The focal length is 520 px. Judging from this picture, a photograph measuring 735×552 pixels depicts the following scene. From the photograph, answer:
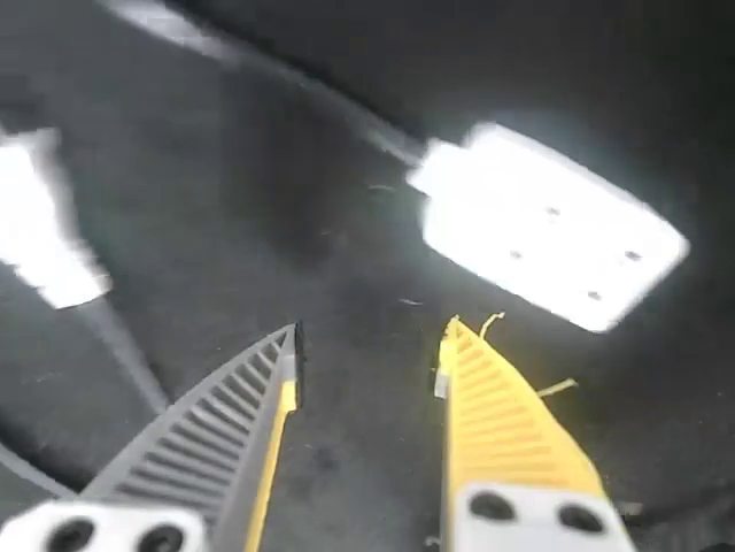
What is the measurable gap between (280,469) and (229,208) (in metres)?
0.093

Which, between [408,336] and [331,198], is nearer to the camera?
[331,198]

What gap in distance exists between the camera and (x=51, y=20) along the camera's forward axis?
10.7 cm

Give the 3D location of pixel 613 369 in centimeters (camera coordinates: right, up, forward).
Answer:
(7.8, -3.0, 15.8)

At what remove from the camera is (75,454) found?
0.542ft

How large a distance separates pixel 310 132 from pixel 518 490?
0.277 feet

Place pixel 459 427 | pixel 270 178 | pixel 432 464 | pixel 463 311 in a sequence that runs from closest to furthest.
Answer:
pixel 459 427, pixel 270 178, pixel 463 311, pixel 432 464

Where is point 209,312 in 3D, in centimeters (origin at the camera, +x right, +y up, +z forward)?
(-3.9, -1.2, 14.2)

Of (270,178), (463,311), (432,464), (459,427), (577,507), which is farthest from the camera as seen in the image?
(432,464)

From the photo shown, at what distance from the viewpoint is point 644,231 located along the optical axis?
0.134 metres

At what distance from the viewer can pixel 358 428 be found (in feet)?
0.544

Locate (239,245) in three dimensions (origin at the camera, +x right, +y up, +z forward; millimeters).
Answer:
(-29, 6, 133)

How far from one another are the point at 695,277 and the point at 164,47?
0.145m

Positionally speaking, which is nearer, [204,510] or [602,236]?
[204,510]

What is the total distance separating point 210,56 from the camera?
112 mm

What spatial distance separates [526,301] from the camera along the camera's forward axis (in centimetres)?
14.5

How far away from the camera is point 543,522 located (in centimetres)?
7.2

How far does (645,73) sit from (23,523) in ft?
0.466

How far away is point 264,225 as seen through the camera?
0.429 ft

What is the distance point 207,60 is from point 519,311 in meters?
0.102

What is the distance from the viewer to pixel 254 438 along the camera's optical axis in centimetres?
9.2

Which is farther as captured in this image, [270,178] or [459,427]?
[270,178]
